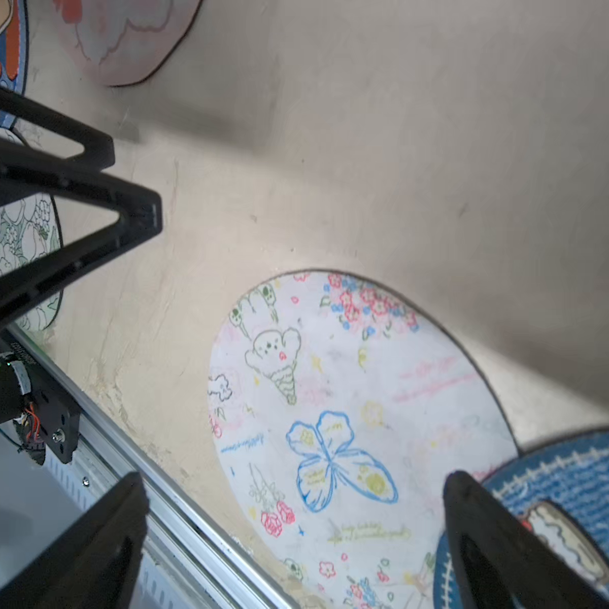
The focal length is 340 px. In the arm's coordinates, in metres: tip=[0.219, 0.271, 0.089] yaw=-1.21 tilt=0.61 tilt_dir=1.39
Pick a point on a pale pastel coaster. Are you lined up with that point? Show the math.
Pale pastel coaster: at (353, 407)
Going straight down, the gripper lands at: (383, 393)
Error right in the image ~ -0.015 m
Error up in the image ~ -0.011 m
Image right, in the arm's axes = (cos(yaw), sin(yaw)) = (cos(-1.21), sin(-1.21)) = (0.353, -0.936)
Image up, in the arm's axes = (-sin(yaw), cos(yaw)) = (0.936, 0.353)
Move = error right * image right + error up * image up = -0.015 * (0.353, -0.936) + (-0.011) * (0.936, 0.353) = (-0.016, 0.010) m
Target = tip + move = (0.219, 0.271) + (-0.016, 0.010) = (0.203, 0.281) m
Distance to move = sqrt((-0.016)**2 + 0.010**2) = 0.019 m
Lined up (within 0.02 m)? 0.019 < 0.02, so yes
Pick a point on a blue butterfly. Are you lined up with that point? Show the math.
Blue butterfly: at (333, 462)
Going straight down, the gripper lands at: (383, 393)
Error right in the image ~ -0.026 m
Error up in the image ~ -0.043 m
Image right, in the arm's axes = (cos(yaw), sin(yaw)) = (cos(-1.21), sin(-1.21)) = (0.353, -0.936)
Image up, in the arm's axes = (-sin(yaw), cos(yaw)) = (0.936, 0.353)
Move = error right * image right + error up * image up = -0.026 * (0.353, -0.936) + (-0.043) * (0.936, 0.353) = (-0.049, 0.009) m
Target = tip + move = (0.219, 0.271) + (-0.049, 0.009) = (0.170, 0.280) m
Distance to move = sqrt((-0.049)**2 + 0.009**2) = 0.050 m
Lined up (within 0.02 m)? 0.050 >= 0.02, so no
